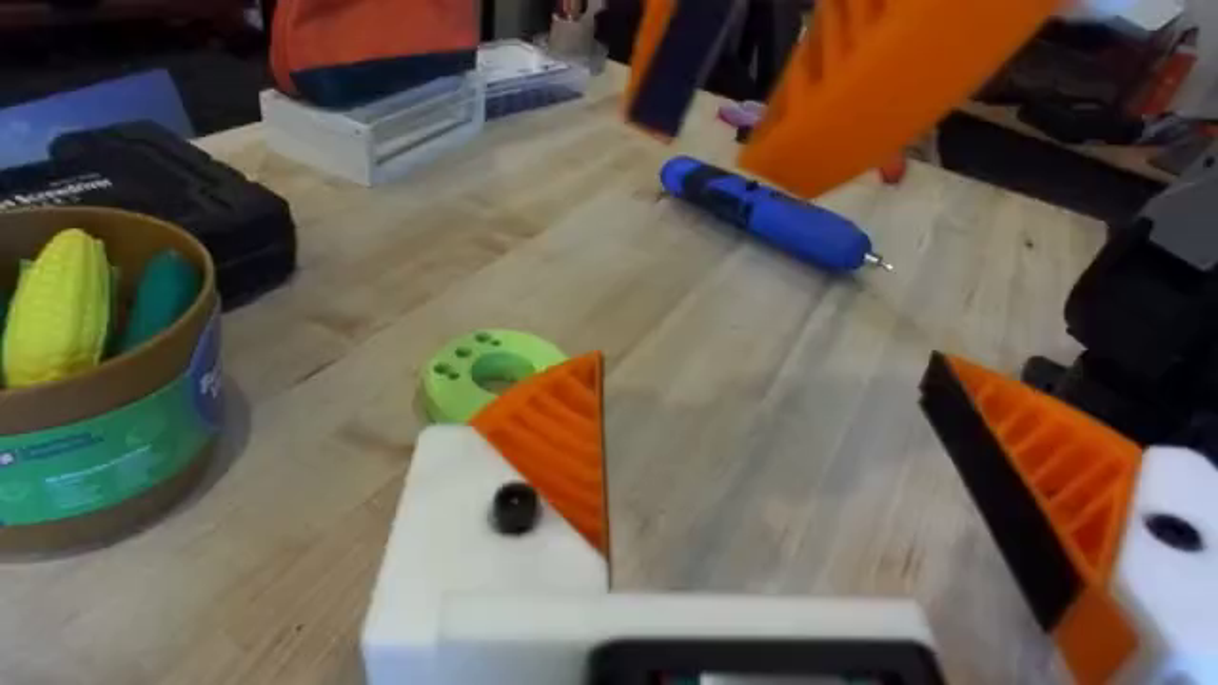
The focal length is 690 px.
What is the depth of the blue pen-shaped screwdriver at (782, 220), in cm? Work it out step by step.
Physical size ≈ 23.0 cm
Edges: (661, 167), (891, 269)
Size in the image = √((891 - 661)² + (269 - 167)²) = 252 px
Depth = focal length × physical size / size in the image = 690 × 23.0 / 252 = 63.0 cm
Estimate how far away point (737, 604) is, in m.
0.110
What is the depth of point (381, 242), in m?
0.528
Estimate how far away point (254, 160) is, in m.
0.600
